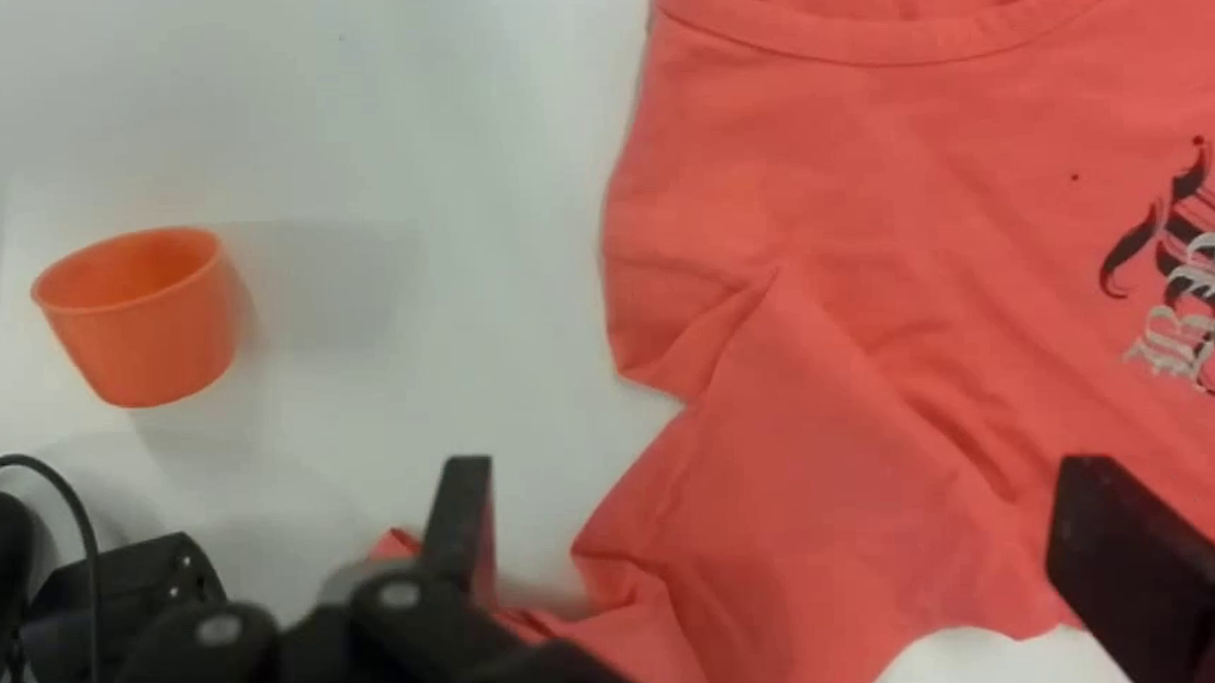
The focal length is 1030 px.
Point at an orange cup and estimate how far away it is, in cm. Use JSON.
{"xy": [142, 339], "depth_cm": 31.1}
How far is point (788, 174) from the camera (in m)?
0.33
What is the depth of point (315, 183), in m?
0.34
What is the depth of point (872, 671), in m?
0.39
